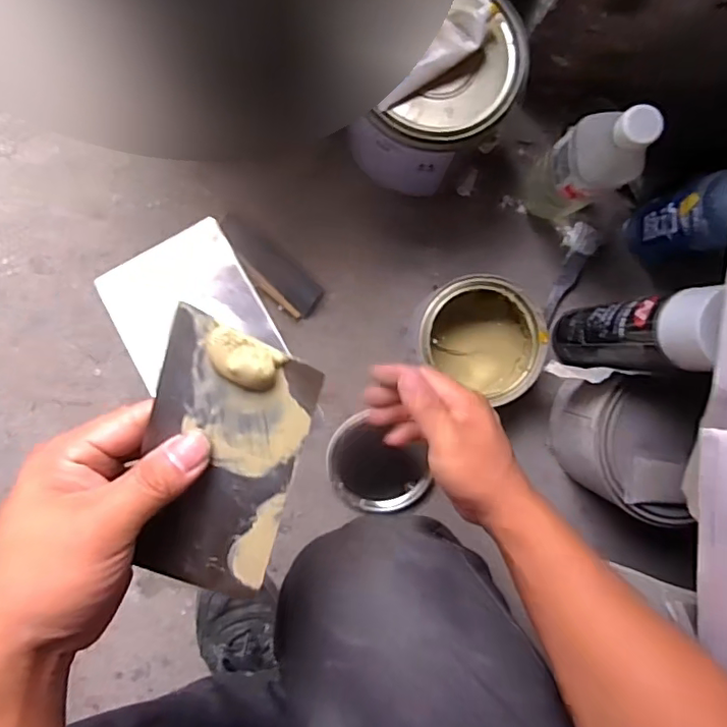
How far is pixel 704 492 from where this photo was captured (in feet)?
1.09

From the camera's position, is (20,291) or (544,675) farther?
(20,291)

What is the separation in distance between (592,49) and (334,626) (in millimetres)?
585

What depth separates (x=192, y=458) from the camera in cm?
26.4

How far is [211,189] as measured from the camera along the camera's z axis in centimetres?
66.0

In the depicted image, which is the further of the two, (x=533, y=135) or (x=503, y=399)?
(x=533, y=135)

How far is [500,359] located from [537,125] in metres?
0.27

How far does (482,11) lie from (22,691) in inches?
21.69

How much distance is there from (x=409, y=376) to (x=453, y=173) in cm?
36.3

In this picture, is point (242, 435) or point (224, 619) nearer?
point (242, 435)

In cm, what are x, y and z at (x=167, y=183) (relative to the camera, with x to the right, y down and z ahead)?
(-22.4, -20.5, 65.7)

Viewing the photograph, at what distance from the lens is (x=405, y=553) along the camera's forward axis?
0.40 metres

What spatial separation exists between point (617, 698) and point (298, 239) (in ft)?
1.70

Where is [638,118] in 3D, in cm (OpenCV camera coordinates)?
(21.4, -19.1, 44.8)

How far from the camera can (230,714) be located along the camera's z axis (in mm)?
500

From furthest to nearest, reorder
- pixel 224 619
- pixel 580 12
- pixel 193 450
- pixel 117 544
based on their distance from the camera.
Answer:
pixel 224 619
pixel 580 12
pixel 193 450
pixel 117 544

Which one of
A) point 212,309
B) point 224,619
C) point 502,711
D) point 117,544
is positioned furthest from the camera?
point 224,619

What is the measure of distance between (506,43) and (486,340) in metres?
0.30

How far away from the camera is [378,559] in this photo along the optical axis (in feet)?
1.27

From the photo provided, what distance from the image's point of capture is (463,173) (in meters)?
0.66

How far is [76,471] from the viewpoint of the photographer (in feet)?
0.83

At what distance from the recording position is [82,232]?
0.65 m

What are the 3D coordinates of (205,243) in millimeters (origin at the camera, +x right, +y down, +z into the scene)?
(-91, -69, 331)
